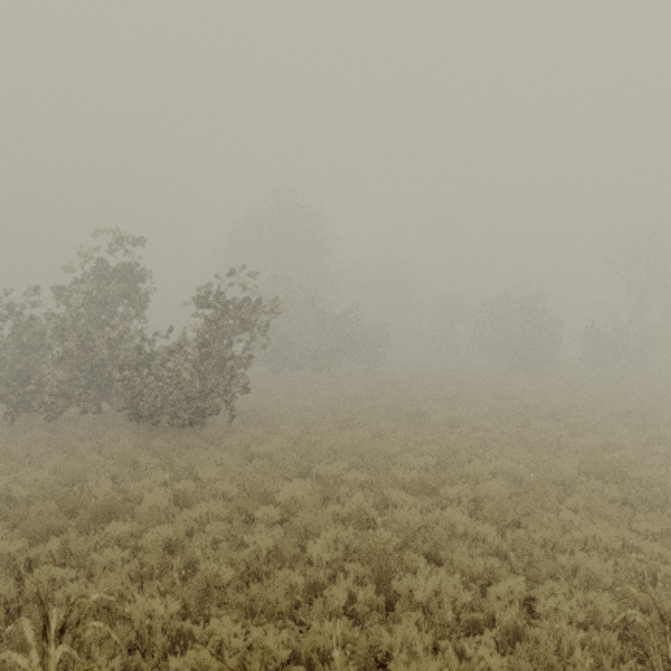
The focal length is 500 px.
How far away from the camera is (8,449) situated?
44.0ft

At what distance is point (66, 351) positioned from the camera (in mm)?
16083

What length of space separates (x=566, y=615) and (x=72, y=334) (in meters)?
15.6

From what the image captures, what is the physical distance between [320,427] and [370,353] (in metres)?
24.6

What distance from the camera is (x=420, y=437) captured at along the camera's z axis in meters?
15.3

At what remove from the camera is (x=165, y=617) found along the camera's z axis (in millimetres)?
5502

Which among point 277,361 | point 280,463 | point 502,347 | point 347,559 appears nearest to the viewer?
point 347,559

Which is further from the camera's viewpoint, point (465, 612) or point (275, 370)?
point (275, 370)

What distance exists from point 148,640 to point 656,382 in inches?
1181

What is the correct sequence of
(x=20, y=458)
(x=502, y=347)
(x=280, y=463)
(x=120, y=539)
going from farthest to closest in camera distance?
(x=502, y=347) → (x=20, y=458) → (x=280, y=463) → (x=120, y=539)

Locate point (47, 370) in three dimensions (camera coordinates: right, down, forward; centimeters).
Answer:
(-1010, 125, 1677)

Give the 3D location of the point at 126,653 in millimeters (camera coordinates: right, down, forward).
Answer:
(-2132, 3230, 4946)

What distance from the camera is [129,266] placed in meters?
16.5

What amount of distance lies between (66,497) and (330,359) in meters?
25.9

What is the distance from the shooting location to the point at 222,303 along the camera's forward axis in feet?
48.1

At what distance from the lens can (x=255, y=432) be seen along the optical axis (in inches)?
653

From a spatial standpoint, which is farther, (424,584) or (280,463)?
(280,463)

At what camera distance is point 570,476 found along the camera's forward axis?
35.0ft

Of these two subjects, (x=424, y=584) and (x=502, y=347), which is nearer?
(x=424, y=584)

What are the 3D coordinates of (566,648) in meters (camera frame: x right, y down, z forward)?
(2.36, 3.24, 5.31)

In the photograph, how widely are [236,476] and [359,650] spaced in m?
5.75

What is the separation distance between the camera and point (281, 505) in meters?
9.21

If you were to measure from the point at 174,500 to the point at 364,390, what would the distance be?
1721 centimetres
